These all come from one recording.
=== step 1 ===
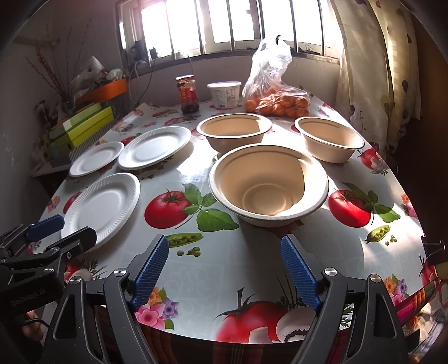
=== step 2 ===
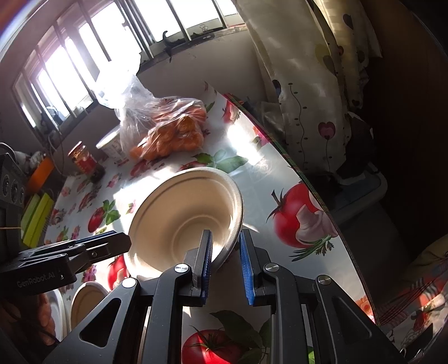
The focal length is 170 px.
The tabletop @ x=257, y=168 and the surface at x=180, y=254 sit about 14.4 centimeters from each other.
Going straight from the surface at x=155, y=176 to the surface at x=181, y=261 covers 19.5 centimeters.
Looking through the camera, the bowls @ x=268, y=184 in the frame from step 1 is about 23.1 centimeters away.
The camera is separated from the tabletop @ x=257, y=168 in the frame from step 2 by 22.2 centimeters.
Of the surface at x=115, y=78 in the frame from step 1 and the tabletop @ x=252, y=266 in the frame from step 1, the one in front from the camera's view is the tabletop @ x=252, y=266 in the frame from step 1.
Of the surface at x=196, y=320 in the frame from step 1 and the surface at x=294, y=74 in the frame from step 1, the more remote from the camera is the surface at x=294, y=74 in the frame from step 1.
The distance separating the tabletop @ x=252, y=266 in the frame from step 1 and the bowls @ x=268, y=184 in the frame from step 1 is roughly 11.7 centimeters.
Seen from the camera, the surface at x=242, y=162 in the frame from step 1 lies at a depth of 22.5 centimeters.
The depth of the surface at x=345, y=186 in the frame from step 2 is 48.4 centimeters.
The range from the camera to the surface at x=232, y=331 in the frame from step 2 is 11.4 centimeters.
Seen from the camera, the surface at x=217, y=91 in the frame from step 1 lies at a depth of 49.9 centimeters.
